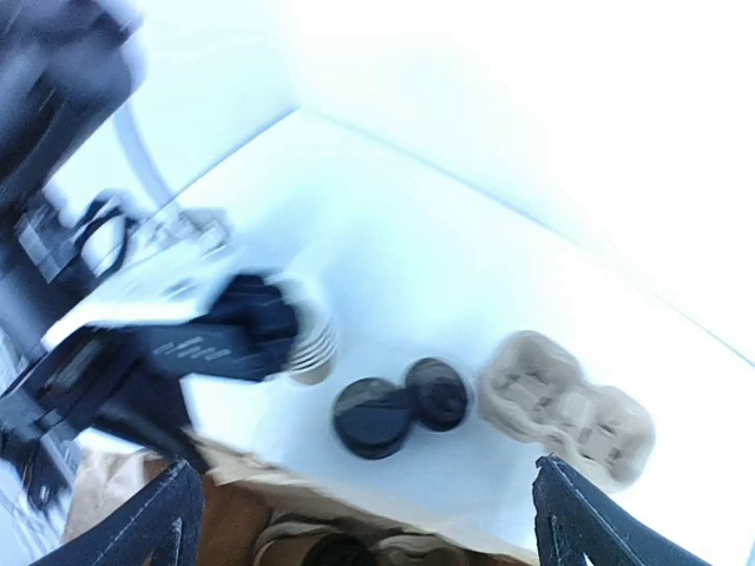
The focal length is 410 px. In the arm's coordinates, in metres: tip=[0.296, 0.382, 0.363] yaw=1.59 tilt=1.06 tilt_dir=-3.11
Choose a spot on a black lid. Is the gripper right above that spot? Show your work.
Black lid: pixel (371, 409)
Where the gripper would land: (380, 518)
Gap right in the picture ≈ -0.007 m
Gap up in the picture ≈ 0.118 m
Picture right, in the arm's axes = (cos(yaw), sin(yaw)) = (cos(1.59), sin(1.59)) = (-0.019, 1.000)
Picture up, in the arm's axes = (-sin(yaw), cos(yaw)) = (-1.000, -0.019)
Move = gap right × picture right + gap up × picture up = -0.007 × (-0.019, 1.000) + 0.118 × (-1.000, -0.019) = (-0.118, -0.009) m
Goal = tip + move = (0.296, 0.382) + (-0.118, -0.009) = (0.178, 0.373) m
Distance to move = √((-0.118)² + (-0.009)²) = 0.118 m
Lined up (within 0.02 m)? 0.118 ≥ 0.02, so no
